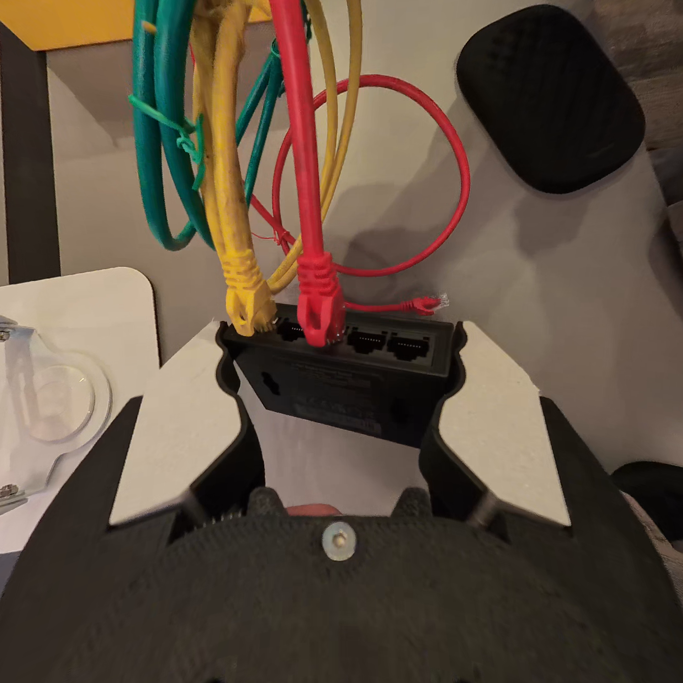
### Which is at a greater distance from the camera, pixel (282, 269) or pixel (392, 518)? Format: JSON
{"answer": "pixel (282, 269)"}

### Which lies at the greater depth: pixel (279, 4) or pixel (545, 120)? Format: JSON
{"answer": "pixel (545, 120)"}

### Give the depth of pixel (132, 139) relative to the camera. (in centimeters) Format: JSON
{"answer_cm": 28.3}

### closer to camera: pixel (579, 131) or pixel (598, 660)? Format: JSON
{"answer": "pixel (598, 660)"}

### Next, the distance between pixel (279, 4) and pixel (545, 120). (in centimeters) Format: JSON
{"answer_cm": 31.4}

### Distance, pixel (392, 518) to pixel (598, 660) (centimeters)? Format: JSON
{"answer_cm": 3.0}

